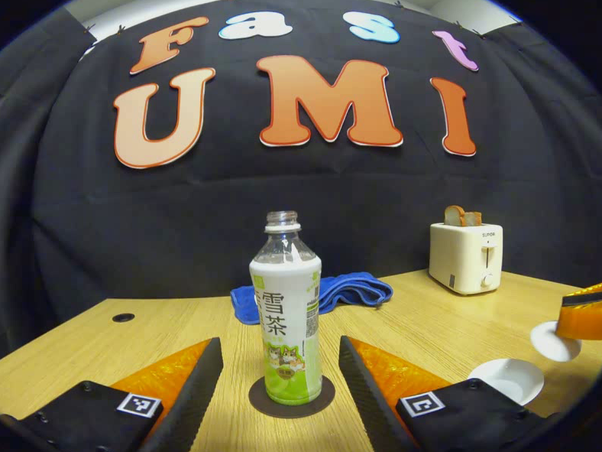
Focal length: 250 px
Point (300, 169) — depth? I need it in inches. -> 21.1 in
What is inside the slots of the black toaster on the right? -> The toaster is cream-coloured, not black; it holds bread.
Report the point-to-point distance between point (456, 304) and point (265, 308). I need it in inches. -> 16.1 in
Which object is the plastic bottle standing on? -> The plastic bottle is standing on a dark round mat.
Tell me how far it is between the dark round coaster at (292, 411) and point (139, 155). I need it in inches. -> 24.6 in
Point (208, 320) vs the dark round coaster at (292, 411), which is nearer the lens? -> the dark round coaster at (292, 411)
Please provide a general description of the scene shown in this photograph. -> The photograph shows a light wooden table with several household items on it, viewed from between the two fingers of a gripper. A labelled plastic bottle, a folded cloth, a kitchen appliance and small white dishes are visible. Behind the table hangs a dark fabric backdrop decorated with large colourful letters.
